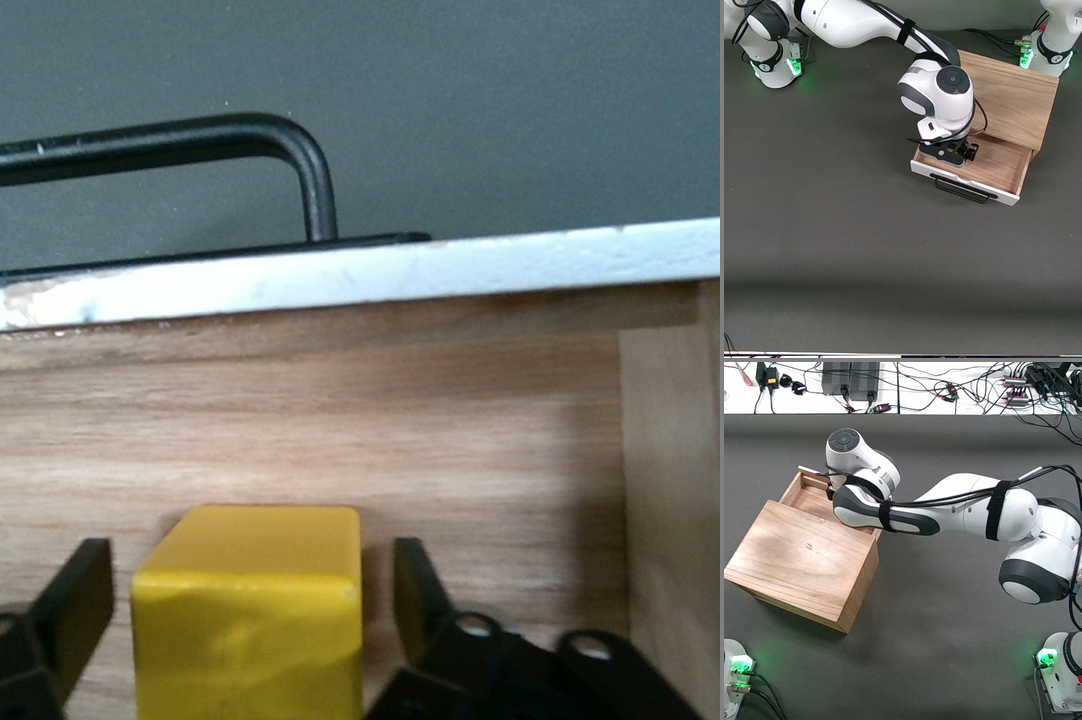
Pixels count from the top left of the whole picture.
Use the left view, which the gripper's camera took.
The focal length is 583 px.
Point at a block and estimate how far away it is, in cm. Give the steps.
Location: (247, 608)
Opposite edges: (131, 612), (362, 612)
Span in pixels = 362 - 131 = 231 px
Actual span ~ 5.0 cm
Distance from the camera = focal length * actual span / span in pixels = 583 * 5.0 / 231 = 12.6 cm
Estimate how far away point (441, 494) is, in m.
0.16
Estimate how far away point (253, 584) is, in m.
0.12
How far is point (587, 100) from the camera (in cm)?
25.1
